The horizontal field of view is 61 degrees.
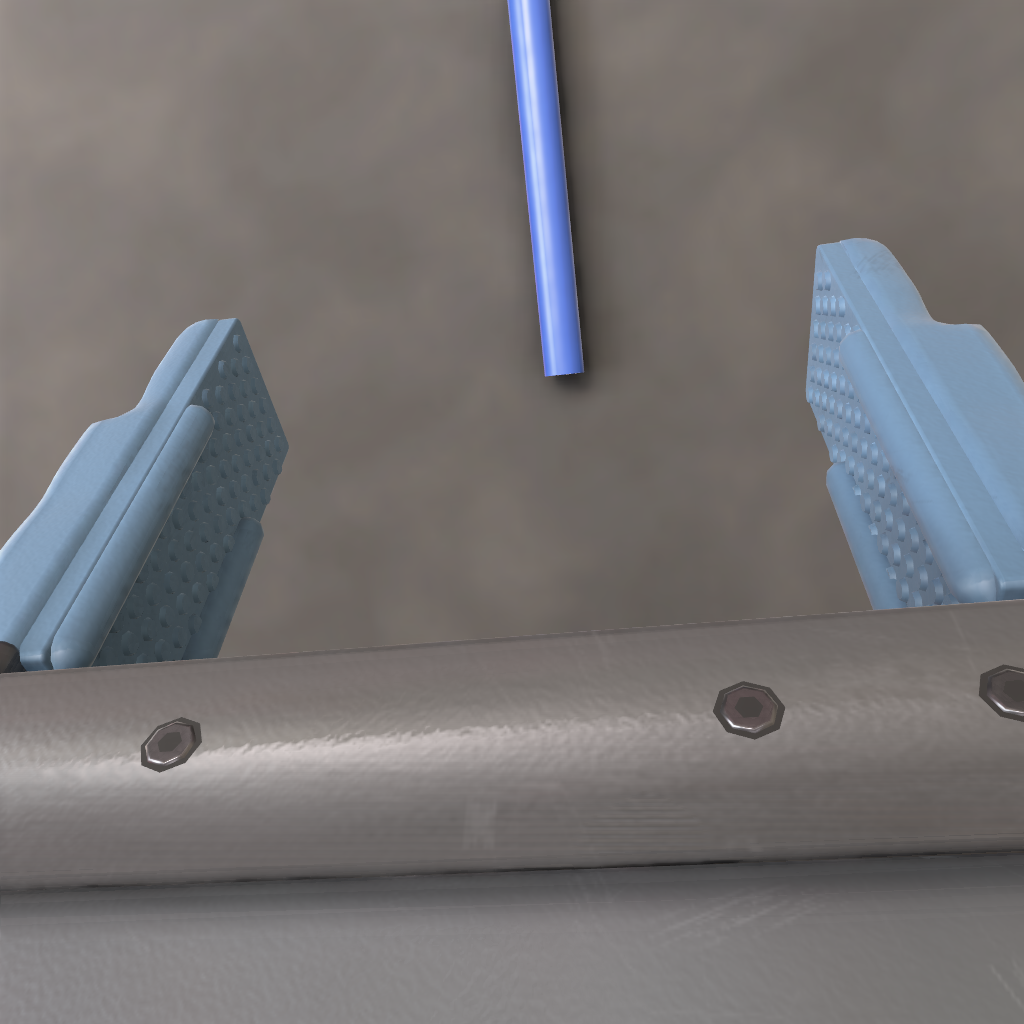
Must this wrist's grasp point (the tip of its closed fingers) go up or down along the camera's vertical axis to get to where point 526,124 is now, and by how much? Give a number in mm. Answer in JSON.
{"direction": "up", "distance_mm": 85}

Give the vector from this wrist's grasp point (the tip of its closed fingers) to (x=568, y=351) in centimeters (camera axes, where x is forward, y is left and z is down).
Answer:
(10.9, -1.4, -2.1)

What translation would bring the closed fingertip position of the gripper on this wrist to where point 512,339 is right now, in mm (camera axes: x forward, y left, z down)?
(122, 2, -27)

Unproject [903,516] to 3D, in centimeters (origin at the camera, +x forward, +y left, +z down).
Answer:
(10.5, -4.7, 0.1)

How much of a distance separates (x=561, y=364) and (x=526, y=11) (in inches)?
3.90

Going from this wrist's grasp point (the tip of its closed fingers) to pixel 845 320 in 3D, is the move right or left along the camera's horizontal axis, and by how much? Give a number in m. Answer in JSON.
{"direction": "right", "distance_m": 0.045}

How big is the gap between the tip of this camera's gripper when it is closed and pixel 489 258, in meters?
0.130

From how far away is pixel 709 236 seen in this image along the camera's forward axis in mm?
261

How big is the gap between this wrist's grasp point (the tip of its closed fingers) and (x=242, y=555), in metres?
0.058

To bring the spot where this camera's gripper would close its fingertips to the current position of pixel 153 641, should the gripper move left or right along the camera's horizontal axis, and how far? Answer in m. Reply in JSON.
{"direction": "left", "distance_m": 0.049}

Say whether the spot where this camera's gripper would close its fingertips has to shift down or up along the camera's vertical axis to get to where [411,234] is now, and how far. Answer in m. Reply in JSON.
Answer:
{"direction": "up", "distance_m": 0.059}

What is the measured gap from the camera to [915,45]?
0.247 m

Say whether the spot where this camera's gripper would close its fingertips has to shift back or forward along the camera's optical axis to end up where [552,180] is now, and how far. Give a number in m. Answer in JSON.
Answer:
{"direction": "forward", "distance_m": 0.102}

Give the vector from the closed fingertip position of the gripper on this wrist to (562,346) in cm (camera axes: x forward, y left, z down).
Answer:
(10.9, -1.2, -2.2)

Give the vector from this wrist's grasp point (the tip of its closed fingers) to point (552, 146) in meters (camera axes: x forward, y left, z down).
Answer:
(0.101, -0.009, -0.079)

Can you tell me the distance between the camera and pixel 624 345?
0.269m

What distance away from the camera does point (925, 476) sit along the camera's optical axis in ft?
0.303

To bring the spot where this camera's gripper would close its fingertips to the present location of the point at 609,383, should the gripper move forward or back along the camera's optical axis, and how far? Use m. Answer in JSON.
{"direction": "forward", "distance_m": 0.120}
